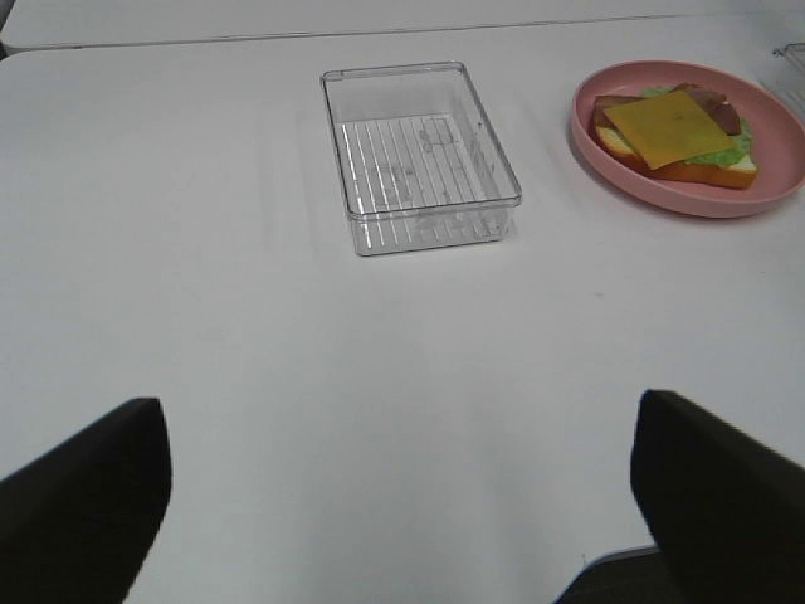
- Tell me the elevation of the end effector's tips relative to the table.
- 24.8 cm
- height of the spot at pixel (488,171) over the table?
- 2.0 cm
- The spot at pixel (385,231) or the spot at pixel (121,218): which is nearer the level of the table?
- the spot at pixel (121,218)
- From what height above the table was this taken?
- 36.0 cm
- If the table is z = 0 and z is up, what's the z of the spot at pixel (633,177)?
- 2.5 cm
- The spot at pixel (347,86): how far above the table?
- 3.5 cm
